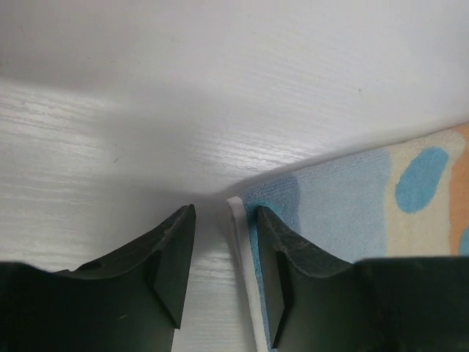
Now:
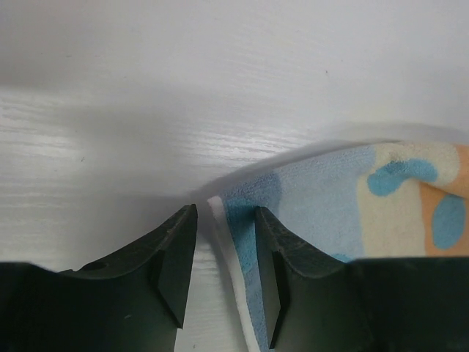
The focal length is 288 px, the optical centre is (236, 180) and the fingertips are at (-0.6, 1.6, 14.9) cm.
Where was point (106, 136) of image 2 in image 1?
[140, 139]
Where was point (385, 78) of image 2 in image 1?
[419, 99]
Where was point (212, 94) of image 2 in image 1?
[244, 105]
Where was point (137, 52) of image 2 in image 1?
[177, 60]
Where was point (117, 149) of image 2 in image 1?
[149, 153]
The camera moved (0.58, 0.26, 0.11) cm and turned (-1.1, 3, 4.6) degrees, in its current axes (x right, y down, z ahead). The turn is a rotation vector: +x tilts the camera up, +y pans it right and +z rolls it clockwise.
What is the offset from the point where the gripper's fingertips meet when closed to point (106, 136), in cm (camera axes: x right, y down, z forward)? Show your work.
In image 1: (140, 139)
Lens distortion: small
Corrected for the turn = (140, 139) rotated by (1.1, -3, -4.6) degrees = (119, 141)
Shift in x = 119 - 106 = 13 px
Pixels from centre = 119 - 236 = -117 px
Depth = (focal length * move right - pixels from centre * move ahead) / shift = (288 * 0.58 - (-117) * 0.11) / 13 = (167.04 - (-12.87)) / 13 = 179.91 / 13 = 13.8 cm
Right of the camera = (x - centre x) * depth / focal length = (106 - 236) * 13.8 / 288 = -6.2 cm
Down from the camera = (y - centre y) * depth / focal length = (136 - 180) * 13.8 / 288 = -2.1 cm
Offset = (right, down, depth) - fingertips = (-6.2, -2.1, 13.8) - (-0.6, 1.6, 14.9) = (-5.6, -3.7, -1.1) cm
Would the fingertips close on that exact spot? no
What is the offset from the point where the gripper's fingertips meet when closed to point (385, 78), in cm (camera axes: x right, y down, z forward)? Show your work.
In image 1: (419, 99)
Lens distortion: small
Corrected for the turn = (419, 99) rotated by (1.1, -3, -4.6) degrees = (392, 82)
Shift in x = 392 - 385 = 7 px, too small to triangulate
Depth by eye: about 19.0 cm
Right of the camera = (x - centre x) * depth / focal length = (385 - 236) * 19.0 / 288 = 9.8 cm
Down from the camera = (y - centre y) * depth / focal length = (78 - 180) * 19.0 / 288 = -6.7 cm
Offset = (right, down, depth) - fingertips = (9.8, -6.7, 19.0) - (-0.6, 1.6, 14.9) = (10.4, -8.3, 4.1) cm
Would the fingertips close on that exact spot? no
